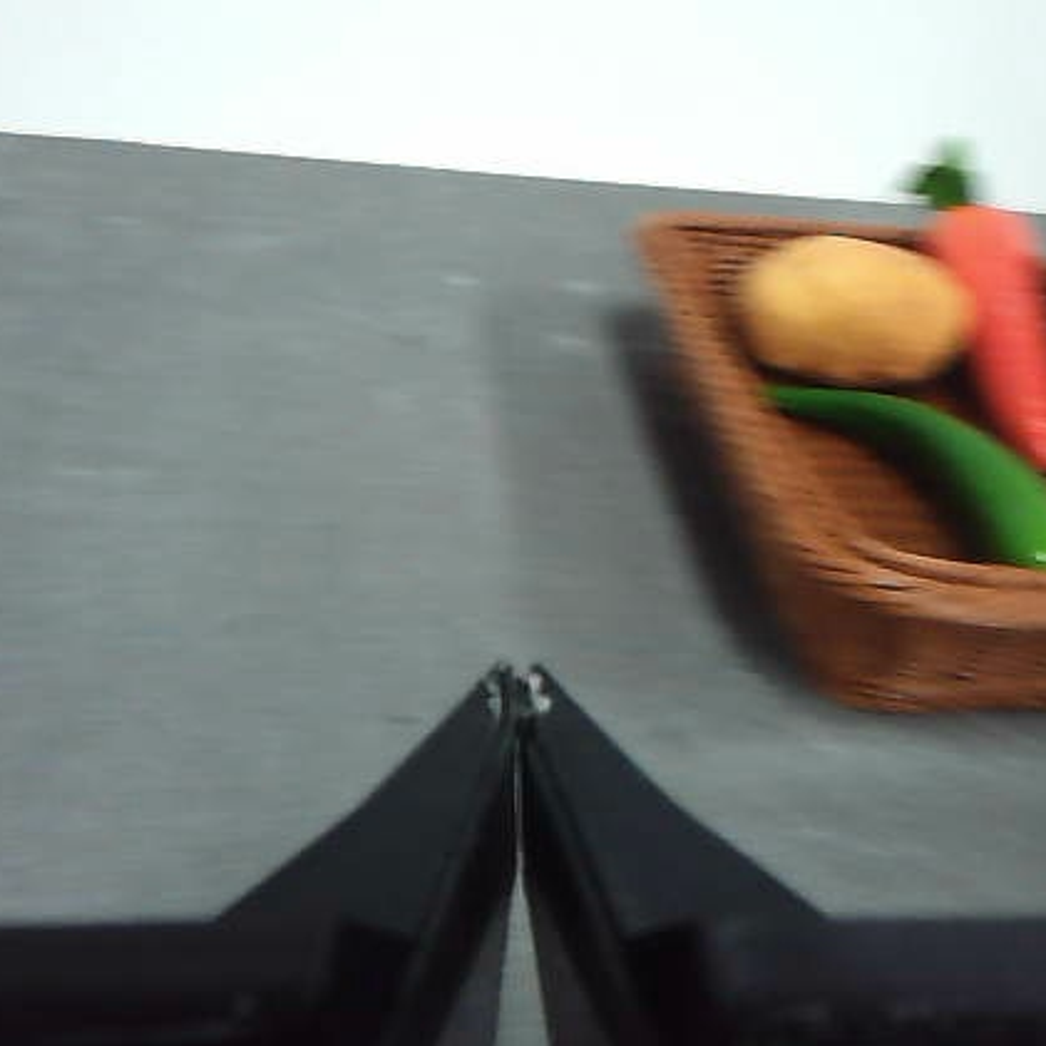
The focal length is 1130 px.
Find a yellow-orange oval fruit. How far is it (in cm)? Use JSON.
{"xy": [853, 306], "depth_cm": 45.4}
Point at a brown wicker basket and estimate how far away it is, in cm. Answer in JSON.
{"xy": [947, 627], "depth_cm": 28.0}
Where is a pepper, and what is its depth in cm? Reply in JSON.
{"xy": [962, 465], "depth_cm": 38.0}
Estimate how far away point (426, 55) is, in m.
0.70
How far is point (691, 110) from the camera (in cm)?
74.3
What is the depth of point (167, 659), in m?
0.30
